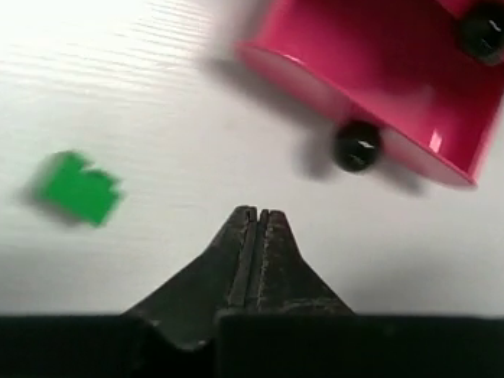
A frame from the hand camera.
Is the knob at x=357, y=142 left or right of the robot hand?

Right

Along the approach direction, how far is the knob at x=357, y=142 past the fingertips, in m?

Approx. 0.123m

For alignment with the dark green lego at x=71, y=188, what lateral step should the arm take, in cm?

8.7cm left

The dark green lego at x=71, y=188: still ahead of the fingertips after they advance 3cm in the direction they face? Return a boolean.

True

